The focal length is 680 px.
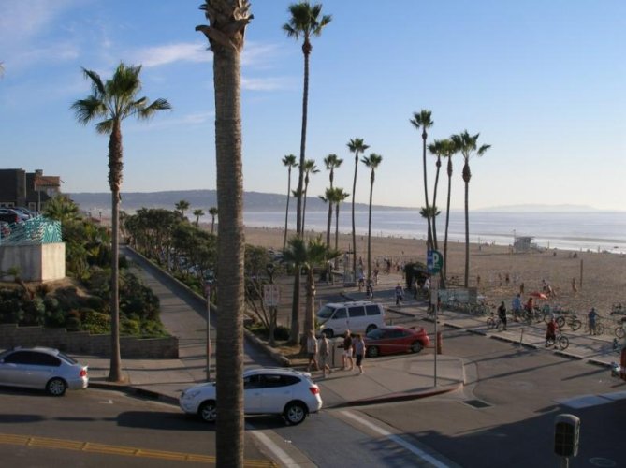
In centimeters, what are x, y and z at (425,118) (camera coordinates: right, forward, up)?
(860, 5184, 885)

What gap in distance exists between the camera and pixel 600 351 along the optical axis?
2616 centimetres

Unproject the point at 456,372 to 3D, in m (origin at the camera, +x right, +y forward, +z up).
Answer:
(4.68, 22.12, -4.54)

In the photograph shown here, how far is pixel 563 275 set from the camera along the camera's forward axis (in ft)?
207

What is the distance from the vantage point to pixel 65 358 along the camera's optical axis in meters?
17.5

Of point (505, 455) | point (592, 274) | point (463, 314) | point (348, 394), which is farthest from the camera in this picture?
point (592, 274)

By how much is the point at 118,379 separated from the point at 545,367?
14.1 meters

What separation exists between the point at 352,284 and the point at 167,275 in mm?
13858

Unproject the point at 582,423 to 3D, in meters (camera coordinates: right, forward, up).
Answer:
(6.40, 16.08, -4.50)

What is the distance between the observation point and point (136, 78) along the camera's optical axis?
19.8m

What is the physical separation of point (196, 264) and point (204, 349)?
19.8 metres

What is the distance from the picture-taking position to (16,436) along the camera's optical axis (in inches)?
505

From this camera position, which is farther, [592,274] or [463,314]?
[592,274]

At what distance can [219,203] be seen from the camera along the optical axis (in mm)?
7840

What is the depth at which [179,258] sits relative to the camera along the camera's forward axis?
5528cm

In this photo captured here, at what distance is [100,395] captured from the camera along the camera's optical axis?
18.0 m

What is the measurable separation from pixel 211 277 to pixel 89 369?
1664cm

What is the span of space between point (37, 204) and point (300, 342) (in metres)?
47.2

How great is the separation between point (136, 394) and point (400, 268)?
48236mm

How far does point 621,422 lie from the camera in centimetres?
1614

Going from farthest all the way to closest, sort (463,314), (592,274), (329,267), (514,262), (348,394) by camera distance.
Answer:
1. (514,262)
2. (592,274)
3. (329,267)
4. (463,314)
5. (348,394)

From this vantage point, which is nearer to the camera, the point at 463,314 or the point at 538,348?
the point at 538,348

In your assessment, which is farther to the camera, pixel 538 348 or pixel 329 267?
pixel 329 267
